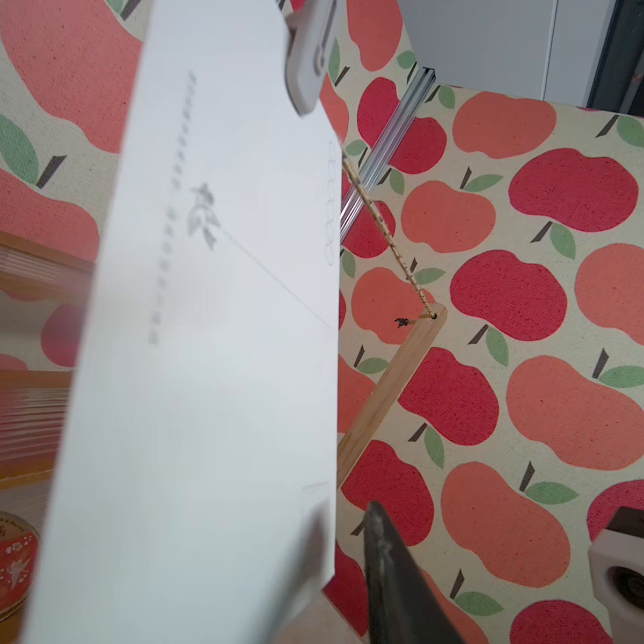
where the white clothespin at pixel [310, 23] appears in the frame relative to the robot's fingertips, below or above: above
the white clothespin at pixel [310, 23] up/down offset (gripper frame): up: 11.2 centimeters
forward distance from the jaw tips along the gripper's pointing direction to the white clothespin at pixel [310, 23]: 6.7 centimeters
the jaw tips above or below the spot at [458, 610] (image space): above
